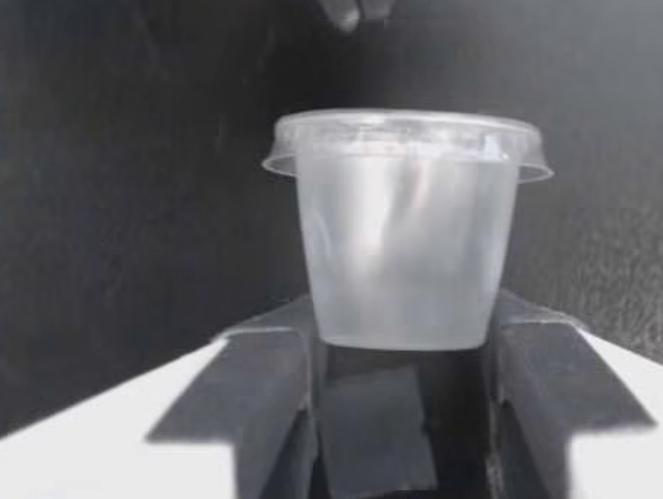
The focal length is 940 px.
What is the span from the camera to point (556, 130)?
0.581 feet

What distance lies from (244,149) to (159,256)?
0.025m

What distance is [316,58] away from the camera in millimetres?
180

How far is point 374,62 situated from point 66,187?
0.200 feet

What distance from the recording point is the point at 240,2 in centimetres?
18.3

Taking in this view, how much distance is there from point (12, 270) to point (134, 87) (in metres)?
0.040

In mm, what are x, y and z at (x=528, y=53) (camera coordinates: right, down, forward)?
(38, -38, 181)

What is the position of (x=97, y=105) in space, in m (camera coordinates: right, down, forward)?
(-0.043, -0.026, 0.177)

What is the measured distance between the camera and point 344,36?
181 millimetres

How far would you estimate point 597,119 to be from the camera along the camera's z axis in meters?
0.178

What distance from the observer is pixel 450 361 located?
0.164 metres

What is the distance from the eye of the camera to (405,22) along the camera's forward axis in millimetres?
182

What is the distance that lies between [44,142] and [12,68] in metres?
0.016

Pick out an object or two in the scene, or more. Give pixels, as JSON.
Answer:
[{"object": "cup", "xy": [406, 227]}]

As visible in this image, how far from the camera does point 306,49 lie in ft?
0.592
